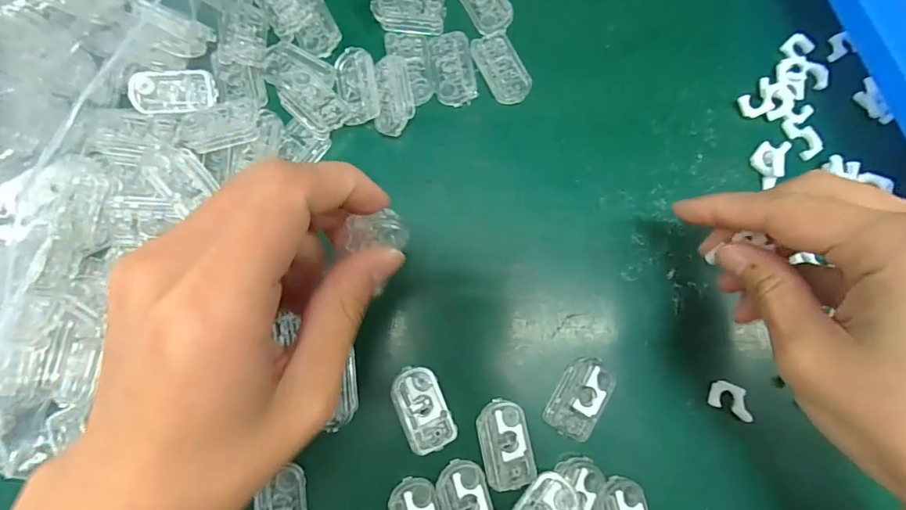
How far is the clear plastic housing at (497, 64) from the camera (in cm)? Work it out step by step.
Edges: (482, 37), (520, 102)
Real size ~ 3.9 cm
Size in pixels = sqrt((520 - 482)**2 + (102 - 37)**2) = 75 px
Focal length ~ 460 px
Depth = focal length * real size / size in pixels = 460 * 3.9 / 75 = 23.9 cm
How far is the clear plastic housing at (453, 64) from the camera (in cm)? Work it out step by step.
Edges: (446, 32), (459, 107)
Real size ~ 3.8 cm
Size in pixels = sqrt((459 - 446)**2 + (107 - 32)**2) = 76 px
Depth = focal length * real size / size in pixels = 460 * 3.8 / 76 = 23.0 cm
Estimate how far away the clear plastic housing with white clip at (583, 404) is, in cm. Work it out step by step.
Edges: (600, 360), (561, 434)
Real size ~ 3.8 cm
Size in pixels = sqrt((600 - 561)**2 + (434 - 360)**2) = 84 px
Depth = focal length * real size / size in pixels = 460 * 3.8 / 84 = 20.8 cm
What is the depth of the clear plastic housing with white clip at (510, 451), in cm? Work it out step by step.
Edges: (494, 398), (514, 490)
Real size ~ 4.2 cm
Size in pixels = sqrt((514 - 494)**2 + (490 - 398)**2) = 94 px
Depth = focal length * real size / size in pixels = 460 * 4.2 / 94 = 20.6 cm
